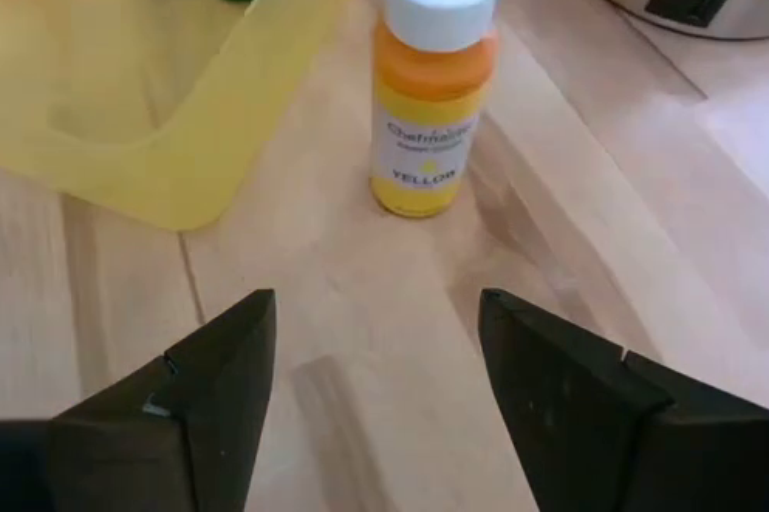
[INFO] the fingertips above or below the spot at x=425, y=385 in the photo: Above.
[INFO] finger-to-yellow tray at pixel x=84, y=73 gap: 21.5 centimeters.
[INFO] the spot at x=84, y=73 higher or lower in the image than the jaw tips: Higher.
